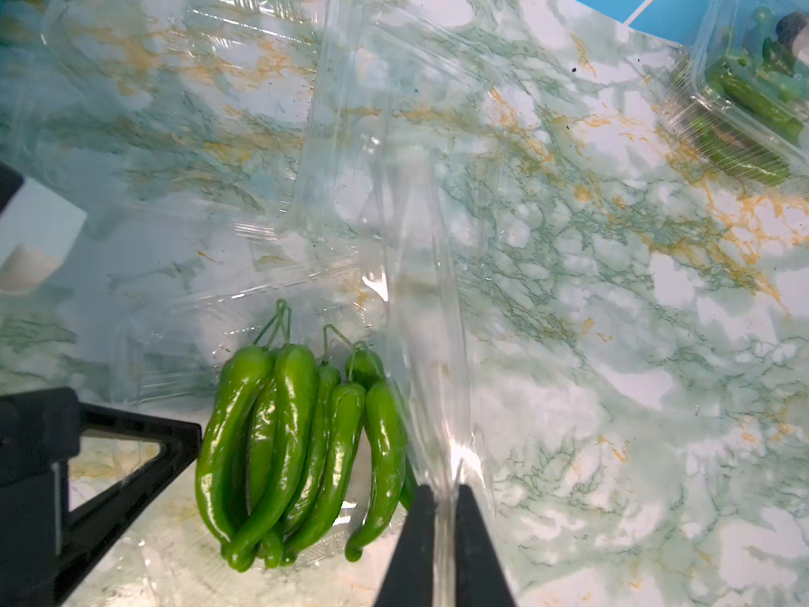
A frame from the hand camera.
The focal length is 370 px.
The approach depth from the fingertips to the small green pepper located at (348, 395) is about 0.090 m.
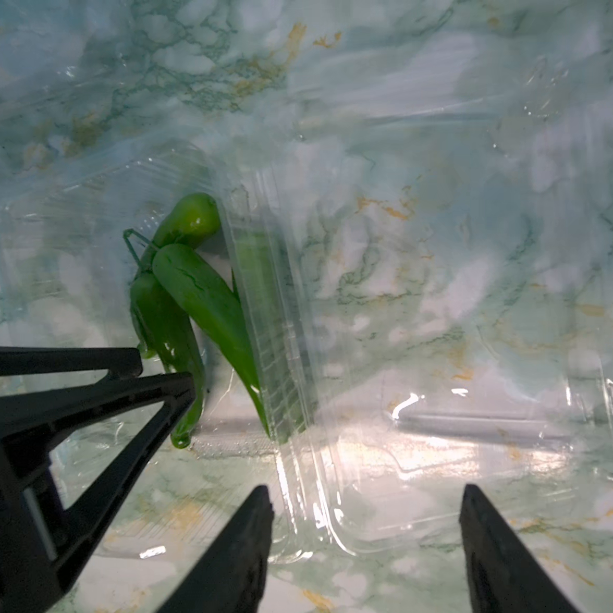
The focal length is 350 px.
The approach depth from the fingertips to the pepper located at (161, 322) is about 0.092 m.
